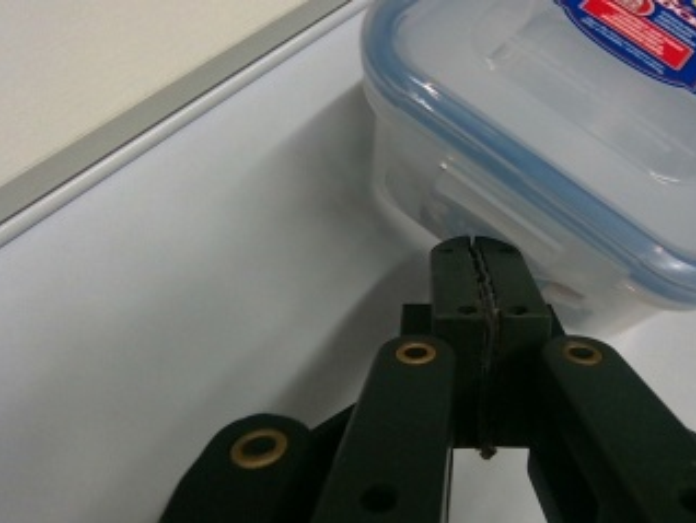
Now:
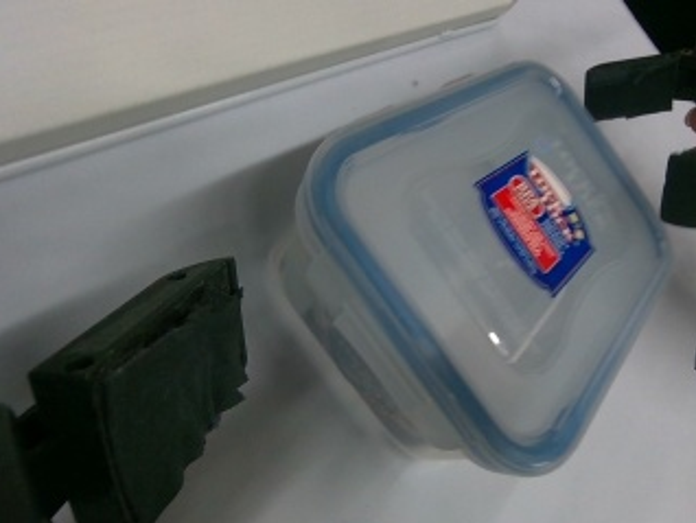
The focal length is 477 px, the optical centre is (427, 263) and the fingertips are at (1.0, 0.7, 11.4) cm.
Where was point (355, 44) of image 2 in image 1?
out of view
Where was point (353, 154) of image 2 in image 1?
[405, 9]
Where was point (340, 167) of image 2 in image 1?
[394, 22]
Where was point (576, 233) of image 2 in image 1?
out of view
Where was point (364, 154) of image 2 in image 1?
[417, 7]
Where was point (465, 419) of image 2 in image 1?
[618, 242]
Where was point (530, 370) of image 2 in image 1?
[690, 179]
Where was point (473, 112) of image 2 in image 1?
out of view
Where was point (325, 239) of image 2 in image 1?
[394, 99]
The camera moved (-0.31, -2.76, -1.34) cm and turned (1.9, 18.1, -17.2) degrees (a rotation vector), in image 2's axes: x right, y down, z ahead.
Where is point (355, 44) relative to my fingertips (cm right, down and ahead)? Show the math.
In image 1: out of view, so can't triangulate
Estimated depth ≈ 17.6 cm
Right of the camera = (x - centre x) × depth / focal length = (355 - 427) × 17.6 / 477 = -2.7 cm
Down from the camera = (y - centre y) × depth / focal length = (44 - 263) × 17.6 / 477 = -8.1 cm
From the fingertips = (right, down, depth) - fingertips = (-2.7, -8.1, 17.6) - (1.0, 0.7, 11.4) = (-3.7, -8.8, 6.2) cm
Between the fingers? no
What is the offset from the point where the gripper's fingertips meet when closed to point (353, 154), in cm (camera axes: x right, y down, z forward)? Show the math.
In image 1: (405, 9)
Lens distortion: small
Corrected for the turn = (405, 9) rotated by (-1.9, -18.1, 17.2) degrees = (329, 1)
Disparity in y = 1 - 154 = -153 px
Pixels from centre = 1 - 263 = -262 px
Depth = (focal length × move down - pixels from centre × move ahead) / disparity = (477 × (-2.76) - (-262) × (-1.34)) / (-153) = (-1316.52 - 351.08) / (-153) = -1667.6 / (-153) = 10.9 cm
Right of the camera = (x - centre x) × depth / focal length = (353 - 427) × 10.9 / 477 = -1.7 cm
Down from the camera = (y - centre y) × depth / focal length = (154 - 263) × 10.9 / 477 = -2.5 cm
From the fingertips = (right, down, depth) - fingertips = (-1.7, -2.5, 10.9) - (1.0, 0.7, 11.4) = (-2.7, -3.2, -0.5) cm
Between the fingers? no
